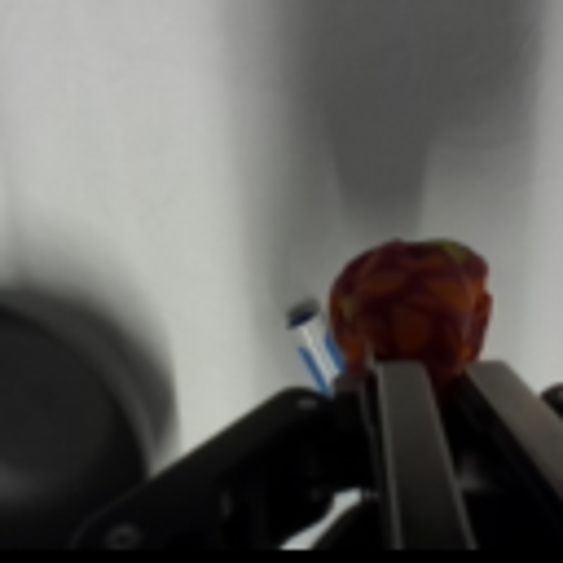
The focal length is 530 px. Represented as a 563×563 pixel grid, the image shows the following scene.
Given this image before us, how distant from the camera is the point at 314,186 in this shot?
26.3 centimetres

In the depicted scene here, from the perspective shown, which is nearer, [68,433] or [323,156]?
[323,156]

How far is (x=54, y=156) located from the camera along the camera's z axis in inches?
10.61

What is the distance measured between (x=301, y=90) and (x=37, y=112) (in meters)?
0.130

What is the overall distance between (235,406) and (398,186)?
0.484ft

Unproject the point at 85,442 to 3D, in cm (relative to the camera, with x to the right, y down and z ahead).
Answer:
(-11.1, 9.2, 30.6)

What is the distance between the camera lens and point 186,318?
0.938 ft

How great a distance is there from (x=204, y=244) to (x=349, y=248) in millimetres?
74

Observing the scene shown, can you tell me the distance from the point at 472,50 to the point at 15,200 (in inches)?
9.30

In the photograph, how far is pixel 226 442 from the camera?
0.099 m

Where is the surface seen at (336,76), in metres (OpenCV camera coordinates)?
(0.026, -0.097, 0.250)

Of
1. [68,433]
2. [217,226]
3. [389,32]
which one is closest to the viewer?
[389,32]

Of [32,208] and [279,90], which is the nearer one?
[279,90]

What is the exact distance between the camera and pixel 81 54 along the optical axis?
0.256 m

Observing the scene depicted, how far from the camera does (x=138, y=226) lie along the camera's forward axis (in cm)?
27.5

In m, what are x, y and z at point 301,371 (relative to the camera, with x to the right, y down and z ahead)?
(0.011, 0.049, 0.288)

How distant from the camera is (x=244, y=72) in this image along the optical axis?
253 millimetres

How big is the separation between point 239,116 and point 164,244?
2.95 inches

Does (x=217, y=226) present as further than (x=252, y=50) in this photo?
Yes

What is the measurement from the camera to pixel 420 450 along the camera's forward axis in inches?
3.43

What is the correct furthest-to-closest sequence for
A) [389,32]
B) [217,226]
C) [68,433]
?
[68,433], [217,226], [389,32]

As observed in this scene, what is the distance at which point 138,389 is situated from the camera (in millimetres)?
298

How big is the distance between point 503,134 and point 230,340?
0.564 feet
